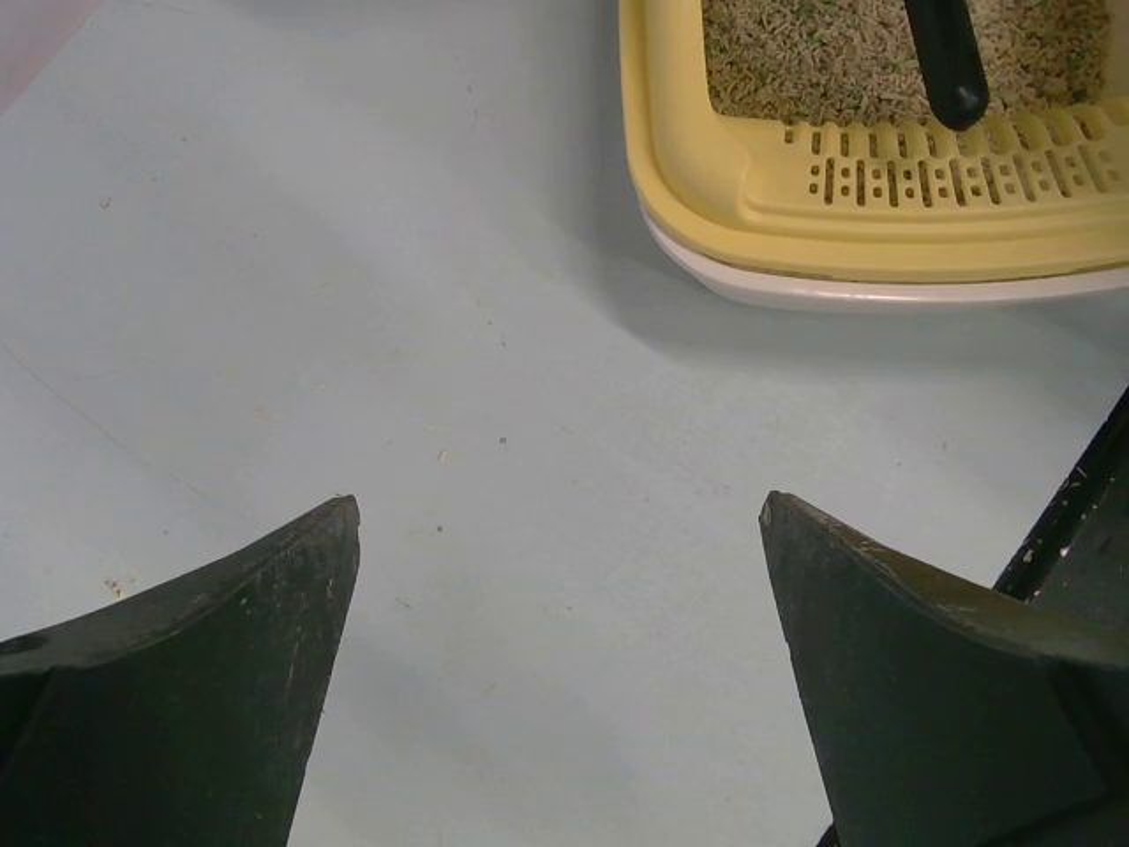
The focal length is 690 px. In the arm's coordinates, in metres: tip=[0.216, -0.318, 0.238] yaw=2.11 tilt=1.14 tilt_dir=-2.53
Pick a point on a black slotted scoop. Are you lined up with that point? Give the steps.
Black slotted scoop: pixel (949, 62)
Where the gripper would land if it went straight down: (627, 567)
Error right in the image ≈ 0.131 m
Error up in the image ≈ 0.172 m
Image right, in the arm's axes = (cos(yaw), sin(yaw)) = (cos(2.11), sin(2.11)) = (-0.513, 0.858)
Image up, in the arm's axes = (-sin(yaw), cos(yaw)) = (-0.858, -0.513)
Move = error right × image right + error up × image up = 0.131 × (-0.513, 0.858) + 0.172 × (-0.858, -0.513) = (-0.215, 0.024) m
Goal = tip + move = (0.216, -0.318) + (-0.215, 0.024) = (0.001, -0.294) m
Distance to move = √((-0.215)² + 0.024²) = 0.216 m
Lined up (within 0.02 m)? 0.216 ≥ 0.02, so no
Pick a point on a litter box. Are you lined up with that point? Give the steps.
Litter box: pixel (907, 216)
Where the gripper would land if it went straight down: (627, 567)
Error right in the image ≈ 0.125 m
Error up in the image ≈ 0.134 m
Image right, in the arm's axes = (cos(yaw), sin(yaw)) = (cos(2.11), sin(2.11)) = (-0.513, 0.858)
Image up, in the arm's axes = (-sin(yaw), cos(yaw)) = (-0.858, -0.513)
Move = error right × image right + error up × image up = 0.125 × (-0.513, 0.858) + 0.134 × (-0.858, -0.513) = (-0.179, 0.039) m
Goal = tip + move = (0.216, -0.318) + (-0.179, 0.039) = (0.037, -0.279) m
Distance to move = √((-0.179)² + 0.039²) = 0.183 m
Lined up (within 0.02 m)? 0.183 ≥ 0.02, so no
